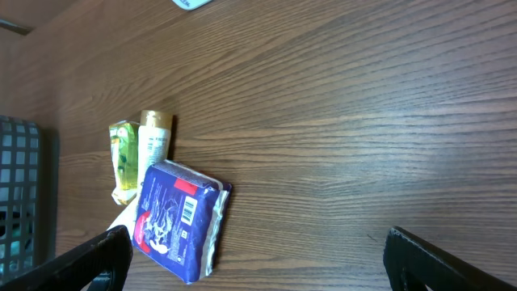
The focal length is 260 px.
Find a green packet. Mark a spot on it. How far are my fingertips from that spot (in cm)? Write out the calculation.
Where the fingertips would meet: pixel (255, 240), depth ≈ 9.5 cm
Green packet: pixel (123, 129), depth ≈ 42.4 cm
Ahead = object depth − fingertip depth = 42.4 − 9.5 = 32.9 cm
Right of the fingertips ≈ -21.6 cm
Down from the fingertips ≈ -5.9 cm
Total distance = √(ahead² + right² + down²) = √(32.9² + (-21.6)² + (-5.9)²) = 39.8 cm
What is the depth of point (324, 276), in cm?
29.4
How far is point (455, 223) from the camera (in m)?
0.239
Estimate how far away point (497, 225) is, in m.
0.225
